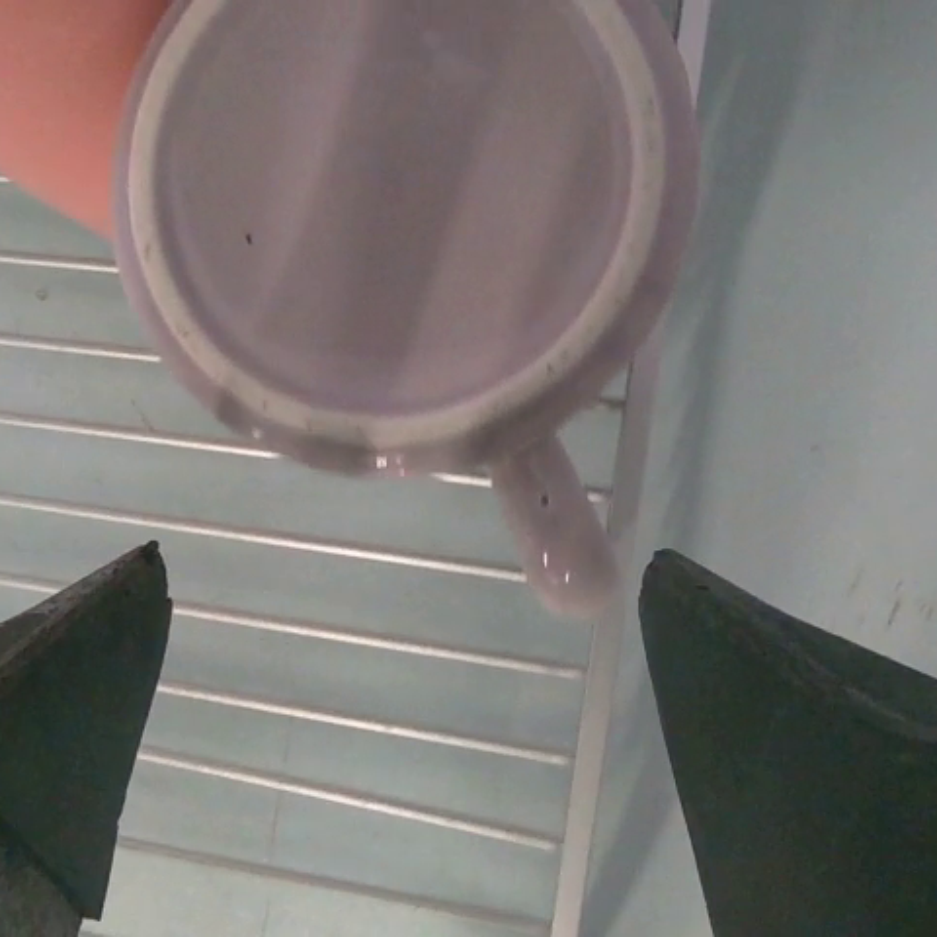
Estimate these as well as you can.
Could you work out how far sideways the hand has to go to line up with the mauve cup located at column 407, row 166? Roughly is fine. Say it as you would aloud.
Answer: One millimetre to the right
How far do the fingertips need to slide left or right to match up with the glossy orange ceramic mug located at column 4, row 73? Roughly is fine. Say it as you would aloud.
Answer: Seventy-five millimetres to the left
